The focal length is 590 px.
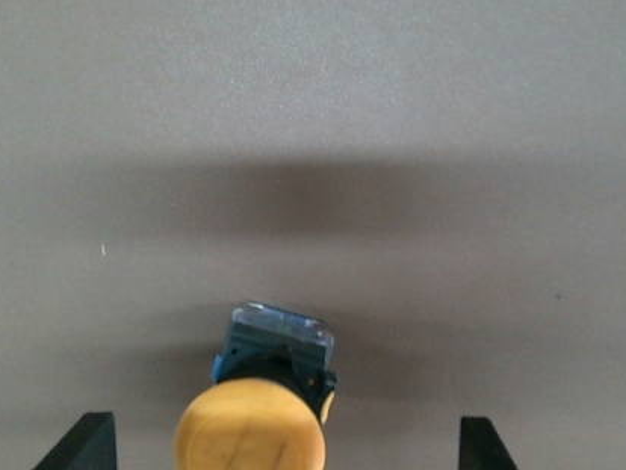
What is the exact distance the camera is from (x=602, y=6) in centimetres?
20.0

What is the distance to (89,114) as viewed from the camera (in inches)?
8.38

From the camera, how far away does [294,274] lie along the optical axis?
0.724ft

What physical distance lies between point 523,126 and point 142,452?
0.193 metres

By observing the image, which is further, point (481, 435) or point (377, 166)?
point (377, 166)

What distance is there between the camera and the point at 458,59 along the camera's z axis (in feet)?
0.673

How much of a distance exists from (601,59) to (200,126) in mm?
146

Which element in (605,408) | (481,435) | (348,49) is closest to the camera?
(481,435)

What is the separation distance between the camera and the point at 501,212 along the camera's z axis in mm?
214

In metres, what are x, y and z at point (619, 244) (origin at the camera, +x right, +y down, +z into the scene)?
(0.115, 0.003, 0.215)

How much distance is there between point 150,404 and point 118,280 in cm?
5.1

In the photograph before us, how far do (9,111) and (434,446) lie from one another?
0.205 metres

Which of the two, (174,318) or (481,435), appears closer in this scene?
(481,435)

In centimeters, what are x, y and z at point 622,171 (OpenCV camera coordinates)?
(11.4, -2.3, 21.0)

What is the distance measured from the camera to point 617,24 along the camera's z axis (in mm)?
201

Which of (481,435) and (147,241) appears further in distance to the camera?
(147,241)

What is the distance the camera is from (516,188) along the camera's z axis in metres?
0.212

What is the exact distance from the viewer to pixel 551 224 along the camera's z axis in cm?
21.4

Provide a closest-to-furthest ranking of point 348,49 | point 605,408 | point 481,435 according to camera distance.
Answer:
point 481,435, point 348,49, point 605,408

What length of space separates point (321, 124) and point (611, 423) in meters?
0.163

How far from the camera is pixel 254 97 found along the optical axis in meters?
0.210

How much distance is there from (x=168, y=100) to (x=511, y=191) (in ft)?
0.424

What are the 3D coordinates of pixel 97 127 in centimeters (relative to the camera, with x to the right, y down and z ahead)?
(-7.8, -3.9, 21.4)
